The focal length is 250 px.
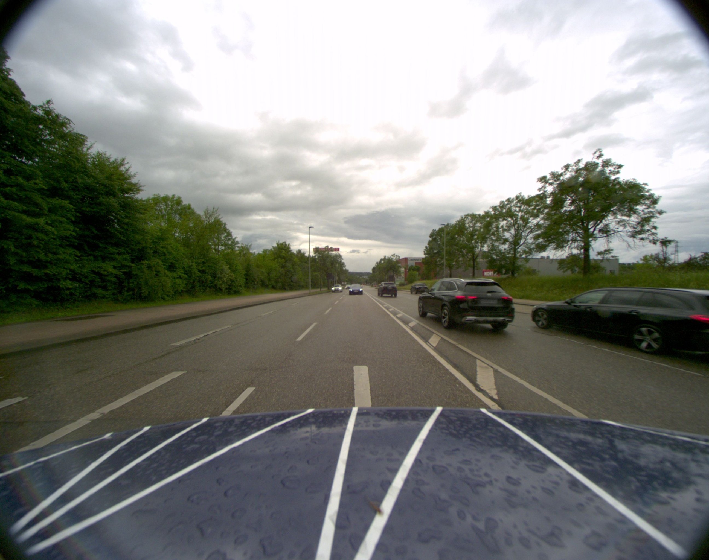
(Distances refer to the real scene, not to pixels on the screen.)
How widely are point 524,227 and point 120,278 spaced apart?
116 ft

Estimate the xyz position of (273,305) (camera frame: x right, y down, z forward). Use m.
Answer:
(-6.33, 1.75, 19.15)

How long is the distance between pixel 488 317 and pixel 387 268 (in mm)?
55825

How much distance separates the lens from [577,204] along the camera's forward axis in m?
19.8

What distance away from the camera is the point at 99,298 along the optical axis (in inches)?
597

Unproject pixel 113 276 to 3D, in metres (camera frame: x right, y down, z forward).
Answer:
(-14.64, -0.39, 15.05)

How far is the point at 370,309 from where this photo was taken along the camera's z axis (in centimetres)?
1503

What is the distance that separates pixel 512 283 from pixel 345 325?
85.9ft

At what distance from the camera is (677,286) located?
45.1 feet

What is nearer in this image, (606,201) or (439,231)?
(606,201)

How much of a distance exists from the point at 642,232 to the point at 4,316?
3475 centimetres

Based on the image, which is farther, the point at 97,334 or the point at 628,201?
the point at 628,201

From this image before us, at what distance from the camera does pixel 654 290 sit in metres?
14.5

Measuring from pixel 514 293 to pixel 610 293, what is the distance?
17.1 metres

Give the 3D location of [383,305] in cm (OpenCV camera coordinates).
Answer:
(188, 158, 1732)

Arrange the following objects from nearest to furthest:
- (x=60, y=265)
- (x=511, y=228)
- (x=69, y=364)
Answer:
(x=69, y=364)
(x=60, y=265)
(x=511, y=228)

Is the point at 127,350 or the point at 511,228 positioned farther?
the point at 511,228

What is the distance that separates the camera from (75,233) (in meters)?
13.4

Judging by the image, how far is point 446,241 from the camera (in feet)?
124

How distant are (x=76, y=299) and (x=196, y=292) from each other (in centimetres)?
888

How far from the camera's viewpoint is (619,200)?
55.6 feet

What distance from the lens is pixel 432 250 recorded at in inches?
2042

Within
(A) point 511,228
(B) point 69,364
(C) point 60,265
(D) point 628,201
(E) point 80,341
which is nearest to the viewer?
(B) point 69,364
